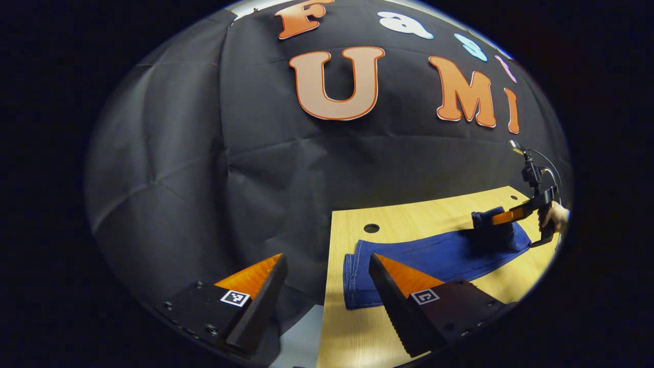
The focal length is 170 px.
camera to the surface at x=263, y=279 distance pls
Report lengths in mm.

94 millimeters

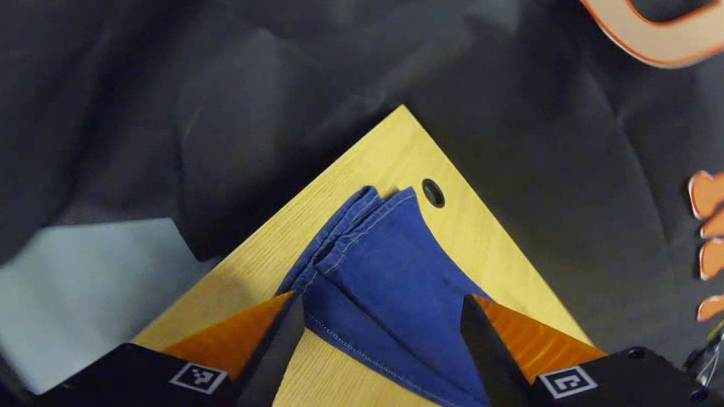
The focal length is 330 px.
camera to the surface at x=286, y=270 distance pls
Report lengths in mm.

285 millimeters

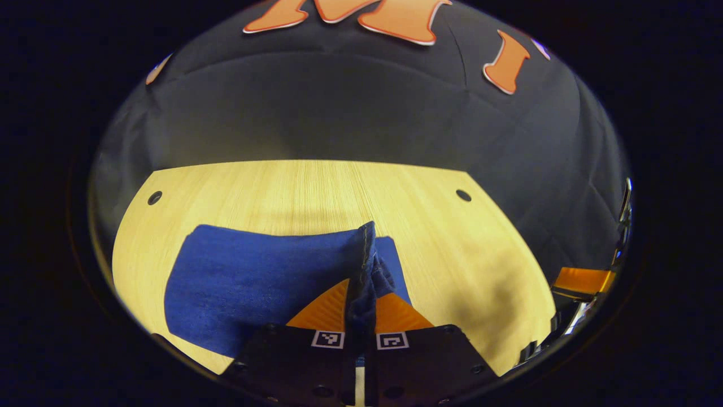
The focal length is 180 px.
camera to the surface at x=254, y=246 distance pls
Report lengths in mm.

217 millimeters

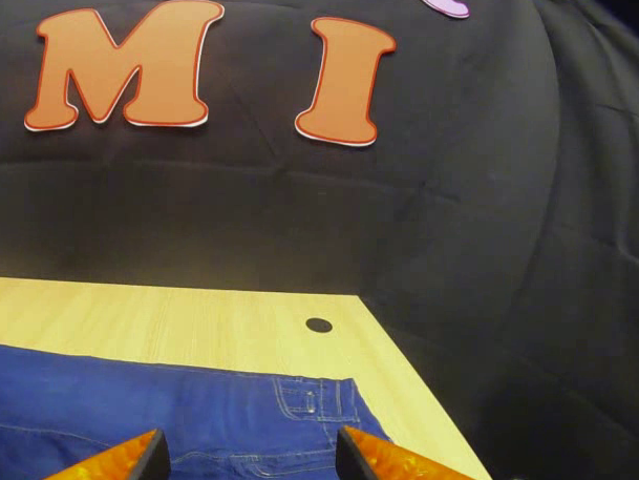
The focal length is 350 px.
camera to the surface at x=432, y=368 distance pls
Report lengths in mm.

723 millimeters

